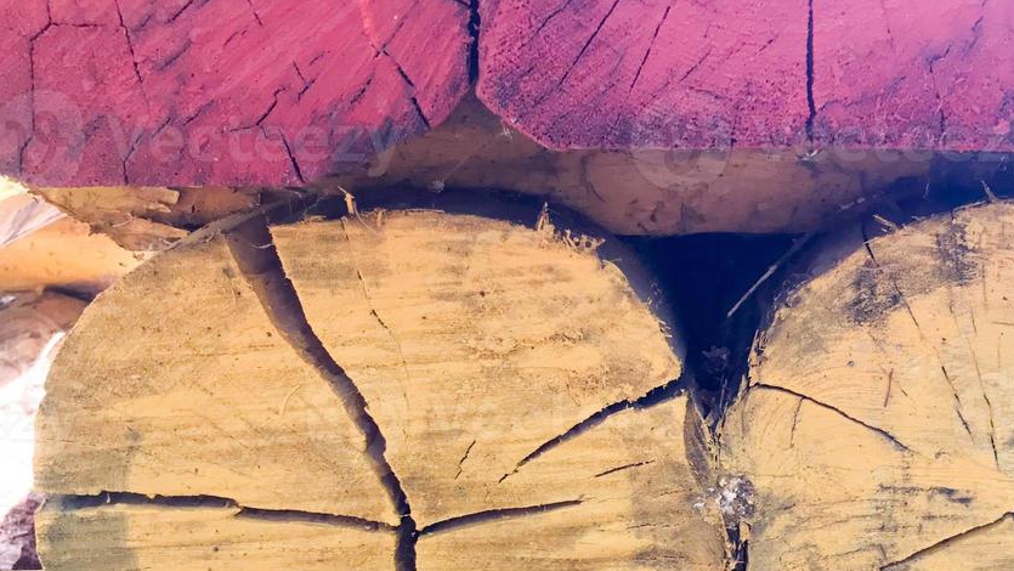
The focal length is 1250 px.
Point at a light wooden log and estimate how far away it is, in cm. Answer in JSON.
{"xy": [381, 487], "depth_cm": 44.4}
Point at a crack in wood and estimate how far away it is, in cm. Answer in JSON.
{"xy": [378, 446], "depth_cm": 44.1}
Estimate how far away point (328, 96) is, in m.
0.359
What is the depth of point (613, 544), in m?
0.458
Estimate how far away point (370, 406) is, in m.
0.432
